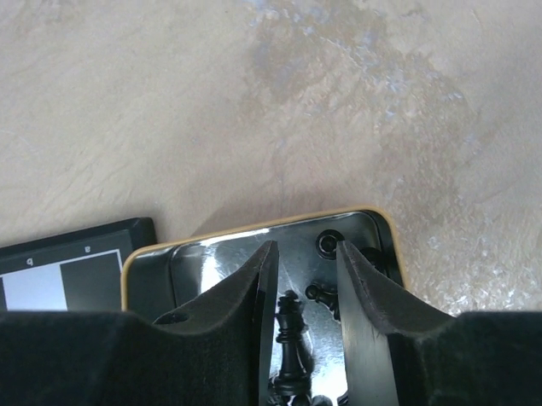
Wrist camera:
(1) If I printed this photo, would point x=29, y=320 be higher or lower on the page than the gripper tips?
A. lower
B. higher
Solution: A. lower
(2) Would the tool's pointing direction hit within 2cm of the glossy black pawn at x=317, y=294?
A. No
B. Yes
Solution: A. No
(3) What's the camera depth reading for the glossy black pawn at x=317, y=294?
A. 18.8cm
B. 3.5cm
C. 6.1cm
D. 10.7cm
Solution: A. 18.8cm
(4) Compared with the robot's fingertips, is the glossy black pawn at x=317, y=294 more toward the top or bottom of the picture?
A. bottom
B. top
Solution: A. bottom
